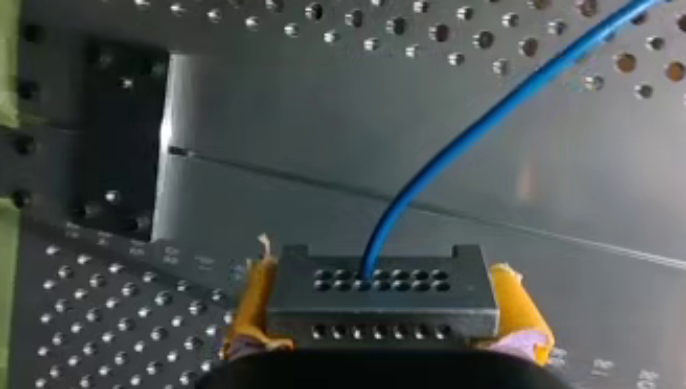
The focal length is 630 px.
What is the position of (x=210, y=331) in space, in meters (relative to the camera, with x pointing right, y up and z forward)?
(-0.070, -0.073, 0.338)

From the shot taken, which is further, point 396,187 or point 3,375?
point 3,375

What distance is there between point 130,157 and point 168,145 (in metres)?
0.021

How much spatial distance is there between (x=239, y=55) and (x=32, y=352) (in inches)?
8.33

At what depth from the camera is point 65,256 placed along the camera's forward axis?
356 millimetres

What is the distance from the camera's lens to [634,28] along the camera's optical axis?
26.0 cm

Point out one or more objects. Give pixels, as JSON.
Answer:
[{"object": "blue cable", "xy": [511, 99]}, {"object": "grey connector", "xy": [381, 293]}]

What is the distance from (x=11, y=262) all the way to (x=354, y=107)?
0.717 ft

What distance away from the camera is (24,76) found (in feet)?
1.135

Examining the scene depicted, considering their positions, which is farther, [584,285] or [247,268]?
[247,268]

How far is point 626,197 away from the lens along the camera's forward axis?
271 millimetres

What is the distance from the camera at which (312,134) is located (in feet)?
1.007

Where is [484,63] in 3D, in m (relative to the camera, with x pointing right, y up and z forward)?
(0.063, 0.059, 0.279)

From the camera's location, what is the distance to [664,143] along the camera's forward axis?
0.264m

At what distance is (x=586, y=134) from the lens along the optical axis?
0.272 metres

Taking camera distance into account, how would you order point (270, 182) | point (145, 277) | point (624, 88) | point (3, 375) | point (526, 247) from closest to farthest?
1. point (624, 88)
2. point (526, 247)
3. point (270, 182)
4. point (145, 277)
5. point (3, 375)

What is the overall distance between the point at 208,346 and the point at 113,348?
0.187 feet

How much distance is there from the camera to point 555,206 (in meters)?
0.280
